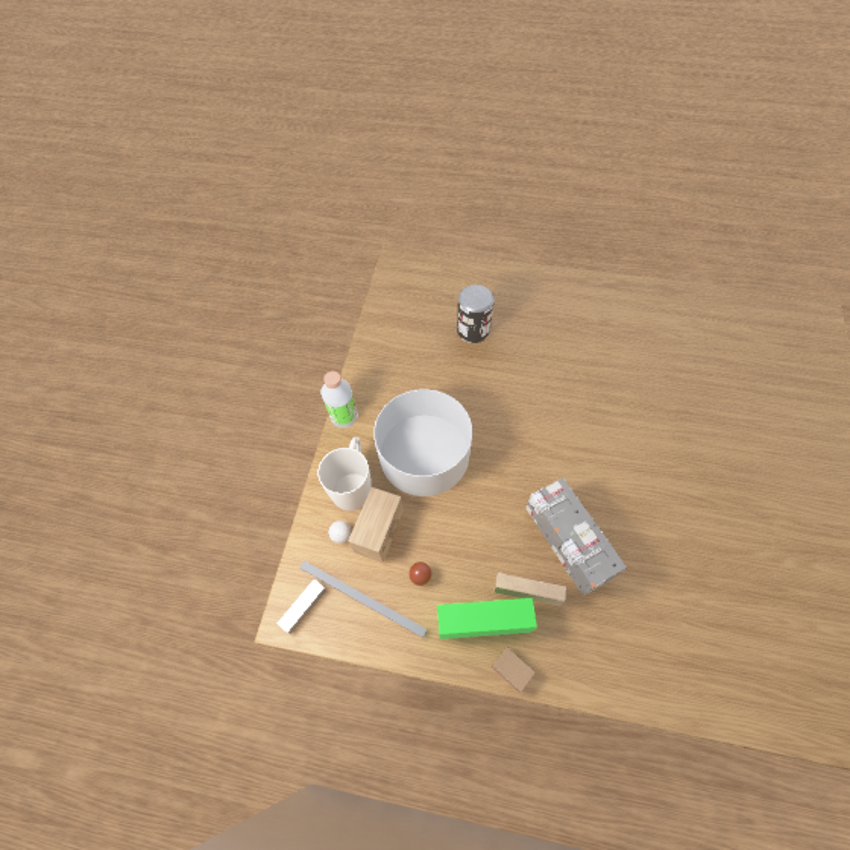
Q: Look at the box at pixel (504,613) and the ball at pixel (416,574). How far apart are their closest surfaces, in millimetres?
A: 45 millimeters
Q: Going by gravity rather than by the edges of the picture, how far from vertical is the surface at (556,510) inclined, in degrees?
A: 89 degrees
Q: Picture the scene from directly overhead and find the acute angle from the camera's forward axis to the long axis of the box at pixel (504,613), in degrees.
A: 89 degrees
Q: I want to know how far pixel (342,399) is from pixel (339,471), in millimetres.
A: 134 millimeters
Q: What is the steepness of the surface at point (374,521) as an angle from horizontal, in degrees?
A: 0 degrees
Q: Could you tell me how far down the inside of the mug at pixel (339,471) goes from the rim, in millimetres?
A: 100 millimeters
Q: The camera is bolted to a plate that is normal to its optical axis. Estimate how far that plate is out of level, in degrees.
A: 29 degrees
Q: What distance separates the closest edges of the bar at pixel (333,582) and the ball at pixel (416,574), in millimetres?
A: 54 millimeters
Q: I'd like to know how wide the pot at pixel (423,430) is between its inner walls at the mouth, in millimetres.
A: 174 millimeters
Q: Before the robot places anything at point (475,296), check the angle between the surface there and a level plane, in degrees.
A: 0 degrees
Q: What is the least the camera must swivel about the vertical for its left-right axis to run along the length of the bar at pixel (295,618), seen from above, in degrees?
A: 53 degrees
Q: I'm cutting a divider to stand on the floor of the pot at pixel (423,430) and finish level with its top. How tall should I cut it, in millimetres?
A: 93 millimeters
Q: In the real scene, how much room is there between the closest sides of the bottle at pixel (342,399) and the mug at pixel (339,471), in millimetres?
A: 64 millimeters
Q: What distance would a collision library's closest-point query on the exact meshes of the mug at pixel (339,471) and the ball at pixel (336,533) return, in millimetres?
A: 25 millimeters
